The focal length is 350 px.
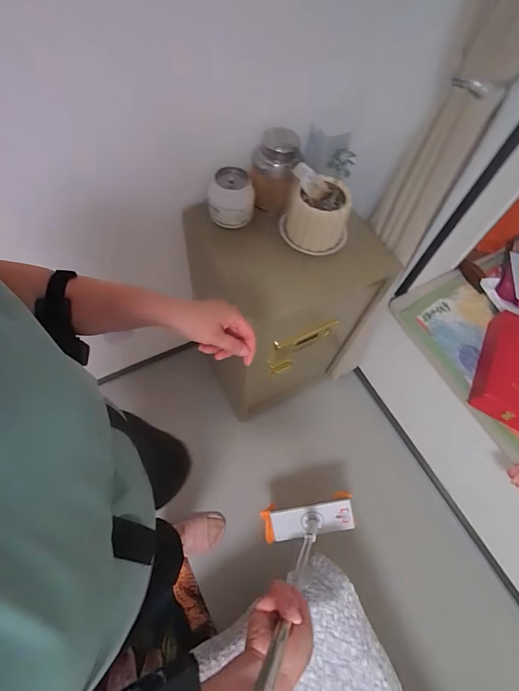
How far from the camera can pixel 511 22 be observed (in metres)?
0.50

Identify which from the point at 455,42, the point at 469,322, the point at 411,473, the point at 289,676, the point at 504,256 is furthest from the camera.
the point at 411,473

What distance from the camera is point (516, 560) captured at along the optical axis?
4.210ft

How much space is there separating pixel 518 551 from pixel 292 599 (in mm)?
1254

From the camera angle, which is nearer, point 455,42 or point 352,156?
point 455,42

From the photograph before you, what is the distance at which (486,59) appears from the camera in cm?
54.2

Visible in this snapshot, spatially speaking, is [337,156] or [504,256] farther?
[504,256]

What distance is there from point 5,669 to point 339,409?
1406 millimetres

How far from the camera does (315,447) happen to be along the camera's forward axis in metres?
1.47

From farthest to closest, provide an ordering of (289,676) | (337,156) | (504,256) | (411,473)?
(411,473)
(504,256)
(337,156)
(289,676)

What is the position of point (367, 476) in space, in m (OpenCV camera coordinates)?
(0.424, 0.508, 1.399)

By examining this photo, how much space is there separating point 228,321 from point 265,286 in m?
0.44

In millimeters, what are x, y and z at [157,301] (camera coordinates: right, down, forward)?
(-131, -57, 451)

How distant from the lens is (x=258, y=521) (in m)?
1.35

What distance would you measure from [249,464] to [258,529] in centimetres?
23.3

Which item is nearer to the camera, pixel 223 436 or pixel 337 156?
pixel 337 156

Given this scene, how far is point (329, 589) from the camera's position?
0.82 metres

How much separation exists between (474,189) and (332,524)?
0.97m

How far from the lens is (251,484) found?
4.672ft

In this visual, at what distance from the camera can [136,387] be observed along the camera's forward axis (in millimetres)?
1478

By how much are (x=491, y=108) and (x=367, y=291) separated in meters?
0.44

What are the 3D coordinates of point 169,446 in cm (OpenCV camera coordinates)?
(-21.4, 24.0, 86.4)

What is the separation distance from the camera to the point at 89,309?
44.0cm
